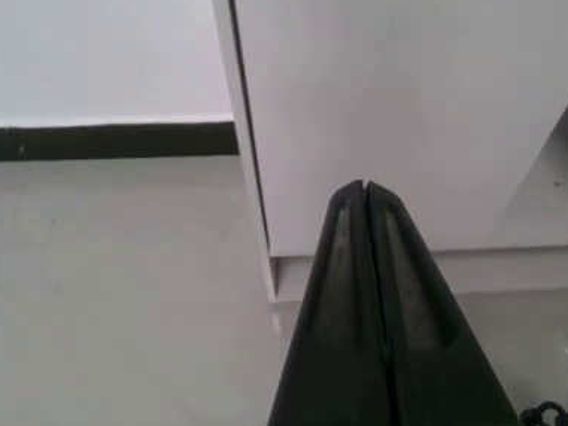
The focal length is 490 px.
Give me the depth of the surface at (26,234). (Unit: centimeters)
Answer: 67.3 centimeters
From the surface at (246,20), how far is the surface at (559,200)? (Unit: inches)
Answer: 16.2 inches
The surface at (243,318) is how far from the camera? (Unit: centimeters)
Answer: 60.1 centimeters
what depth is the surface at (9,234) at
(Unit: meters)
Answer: 0.673 meters
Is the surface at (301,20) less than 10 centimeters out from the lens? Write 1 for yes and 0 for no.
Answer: 0
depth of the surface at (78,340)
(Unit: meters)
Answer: 0.592 meters
